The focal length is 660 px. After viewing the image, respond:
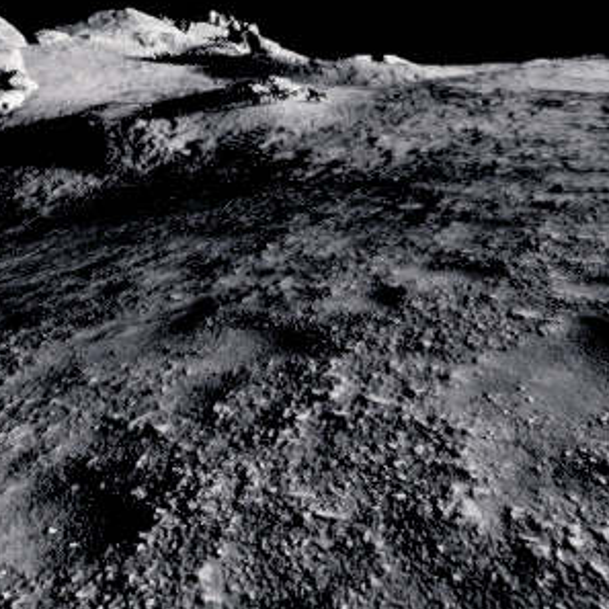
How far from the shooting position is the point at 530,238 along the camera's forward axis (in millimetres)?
7237

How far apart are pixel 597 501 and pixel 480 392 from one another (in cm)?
120

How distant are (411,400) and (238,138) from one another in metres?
29.6

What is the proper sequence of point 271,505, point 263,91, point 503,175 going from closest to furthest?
point 271,505 < point 503,175 < point 263,91

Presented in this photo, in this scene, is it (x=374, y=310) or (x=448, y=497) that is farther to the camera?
(x=374, y=310)

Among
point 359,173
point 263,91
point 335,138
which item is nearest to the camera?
point 359,173

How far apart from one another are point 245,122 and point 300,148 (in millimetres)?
8175

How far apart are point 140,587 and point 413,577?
3.58ft

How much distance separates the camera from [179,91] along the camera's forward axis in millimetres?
60279

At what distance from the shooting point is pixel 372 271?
704 cm

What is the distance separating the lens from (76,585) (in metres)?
3.02

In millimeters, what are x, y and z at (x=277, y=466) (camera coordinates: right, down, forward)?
(-101, 798, 3564)

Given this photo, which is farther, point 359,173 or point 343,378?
point 359,173

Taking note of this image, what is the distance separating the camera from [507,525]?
8.85ft

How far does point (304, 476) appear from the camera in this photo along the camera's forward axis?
341cm

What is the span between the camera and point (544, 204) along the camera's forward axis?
8994 millimetres

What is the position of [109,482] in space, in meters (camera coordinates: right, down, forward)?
(-0.96, 0.89, 3.79)

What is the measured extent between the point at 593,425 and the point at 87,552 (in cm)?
242

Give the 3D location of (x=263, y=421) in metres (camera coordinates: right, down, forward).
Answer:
(-0.20, 0.66, 4.10)

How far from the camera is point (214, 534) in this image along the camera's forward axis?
313 cm

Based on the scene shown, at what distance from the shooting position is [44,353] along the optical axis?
6460 mm

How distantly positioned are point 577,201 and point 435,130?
17645 millimetres

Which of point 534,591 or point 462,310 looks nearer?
point 534,591
